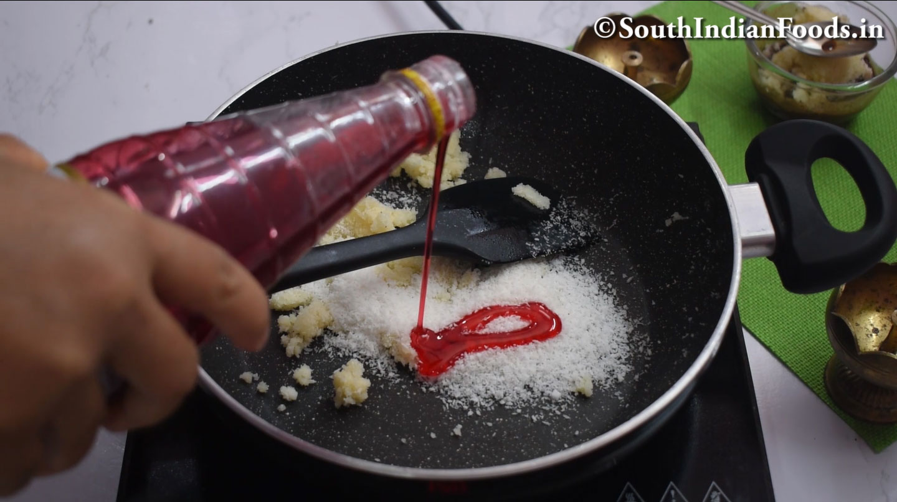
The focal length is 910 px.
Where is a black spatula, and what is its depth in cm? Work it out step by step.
Pixel: (460, 232)
Endpoints: (271, 288), (583, 215)
Size in pixels = √((583 − 271)² + (288 − 215)²) = 320 px
True size ≈ 16.4 cm
Depth = focal length × true size ÷ size in pixels = 910 × 16.4 ÷ 320 = 46.6 cm
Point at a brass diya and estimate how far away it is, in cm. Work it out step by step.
Pixel: (641, 56)
Endpoints: (579, 33), (691, 76)
Size in pixels = √((691 − 579)² + (76 − 33)²) = 120 px
True size ≈ 7.3 cm
Depth = focal length × true size ÷ size in pixels = 910 × 7.3 ÷ 120 = 55.4 cm
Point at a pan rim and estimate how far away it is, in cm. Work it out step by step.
Pixel: (540, 460)
Endpoints: (275, 438), (733, 209)
Size in pixels = √((733 − 275)² + (438 − 209)²) = 512 px
True size ≈ 19.8 cm
Depth = focal length × true size ÷ size in pixels = 910 × 19.8 ÷ 512 = 35.2 cm
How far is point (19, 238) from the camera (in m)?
0.258
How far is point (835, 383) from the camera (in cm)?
44.1
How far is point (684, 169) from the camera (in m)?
0.453
